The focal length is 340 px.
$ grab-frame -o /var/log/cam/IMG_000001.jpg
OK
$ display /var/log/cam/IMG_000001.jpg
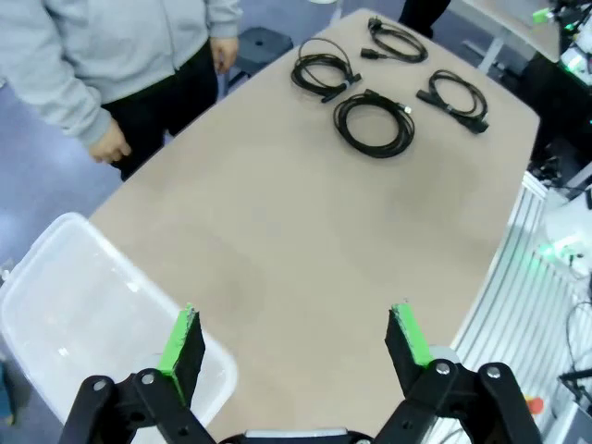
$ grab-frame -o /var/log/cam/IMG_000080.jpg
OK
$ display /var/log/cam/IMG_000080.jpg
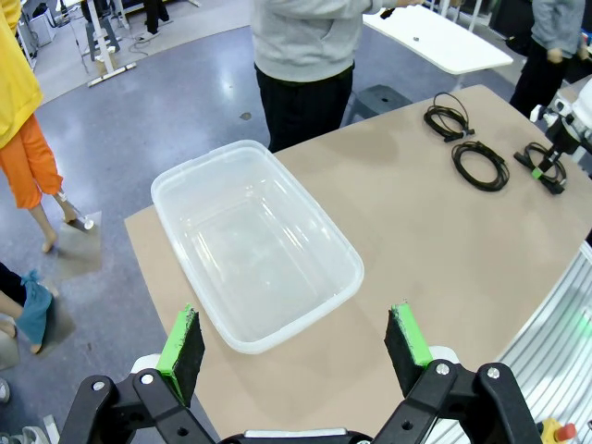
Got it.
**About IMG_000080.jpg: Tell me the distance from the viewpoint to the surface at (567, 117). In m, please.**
0.571 meters

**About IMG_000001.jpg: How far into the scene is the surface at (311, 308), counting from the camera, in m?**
0.480 meters

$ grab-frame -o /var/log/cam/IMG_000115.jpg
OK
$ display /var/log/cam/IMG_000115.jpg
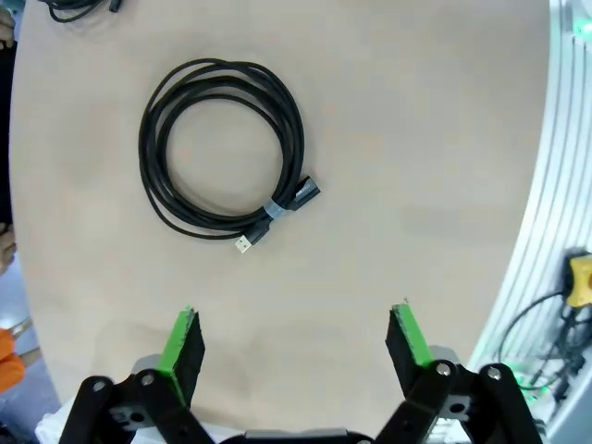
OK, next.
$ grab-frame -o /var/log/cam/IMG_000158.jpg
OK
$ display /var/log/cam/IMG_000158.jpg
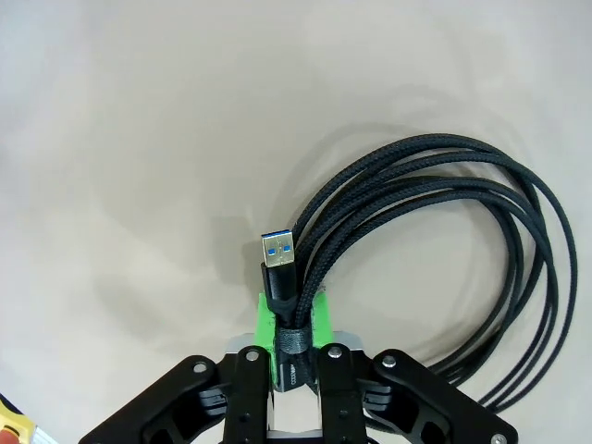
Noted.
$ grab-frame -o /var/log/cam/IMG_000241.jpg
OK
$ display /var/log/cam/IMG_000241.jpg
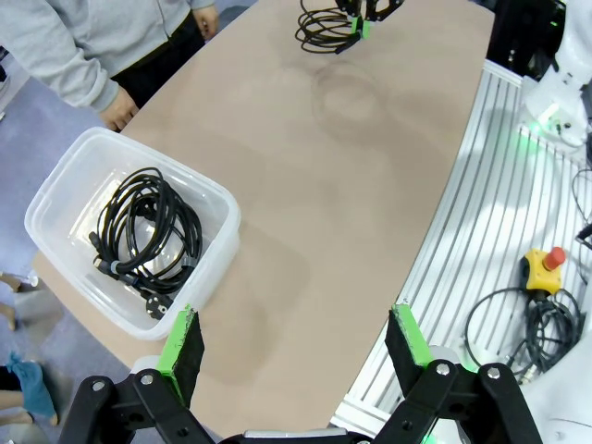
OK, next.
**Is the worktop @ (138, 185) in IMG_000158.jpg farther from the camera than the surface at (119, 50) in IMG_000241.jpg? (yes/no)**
no

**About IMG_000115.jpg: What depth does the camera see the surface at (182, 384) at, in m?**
0.106 meters

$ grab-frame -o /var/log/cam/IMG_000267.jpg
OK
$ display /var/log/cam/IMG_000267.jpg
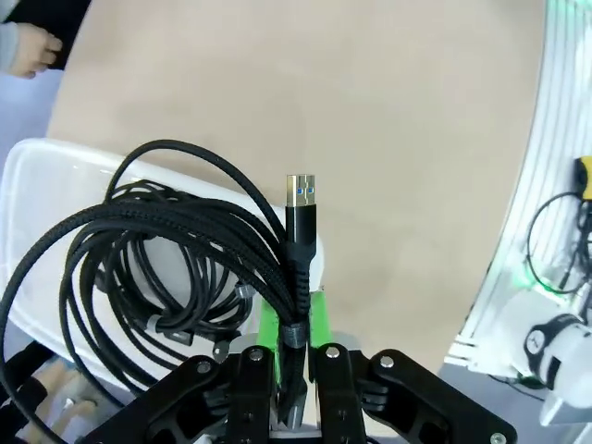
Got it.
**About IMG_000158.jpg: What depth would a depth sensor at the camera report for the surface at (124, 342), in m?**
0.159 meters

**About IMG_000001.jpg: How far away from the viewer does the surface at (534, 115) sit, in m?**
0.709 meters

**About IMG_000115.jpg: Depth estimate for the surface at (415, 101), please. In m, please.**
0.267 meters

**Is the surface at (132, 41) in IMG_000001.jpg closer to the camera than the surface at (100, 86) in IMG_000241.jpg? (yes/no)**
yes

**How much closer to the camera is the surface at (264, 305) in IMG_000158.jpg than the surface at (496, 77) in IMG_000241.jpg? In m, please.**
0.659 meters

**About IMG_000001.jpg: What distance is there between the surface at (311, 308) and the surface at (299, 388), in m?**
0.118 meters

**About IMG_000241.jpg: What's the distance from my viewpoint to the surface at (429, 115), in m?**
0.567 meters

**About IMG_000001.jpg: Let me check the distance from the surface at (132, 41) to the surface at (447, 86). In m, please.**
0.701 meters

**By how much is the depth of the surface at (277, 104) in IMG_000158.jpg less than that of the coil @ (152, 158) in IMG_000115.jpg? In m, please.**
0.158 meters

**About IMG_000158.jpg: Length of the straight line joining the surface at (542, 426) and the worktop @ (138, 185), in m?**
0.398 meters

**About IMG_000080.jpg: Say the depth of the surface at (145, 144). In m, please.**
2.026 meters

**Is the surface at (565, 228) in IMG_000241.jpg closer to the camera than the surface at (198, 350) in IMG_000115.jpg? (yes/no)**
no

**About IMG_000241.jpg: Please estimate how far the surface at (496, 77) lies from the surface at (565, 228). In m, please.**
0.488 meters

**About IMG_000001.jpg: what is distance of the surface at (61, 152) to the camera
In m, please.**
1.586 meters

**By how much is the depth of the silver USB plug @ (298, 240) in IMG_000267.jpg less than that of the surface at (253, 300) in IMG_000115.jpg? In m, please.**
0.210 meters

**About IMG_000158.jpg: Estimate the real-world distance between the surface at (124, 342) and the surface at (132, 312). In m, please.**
0.023 meters

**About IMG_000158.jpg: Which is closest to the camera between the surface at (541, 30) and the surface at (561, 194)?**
the surface at (541, 30)

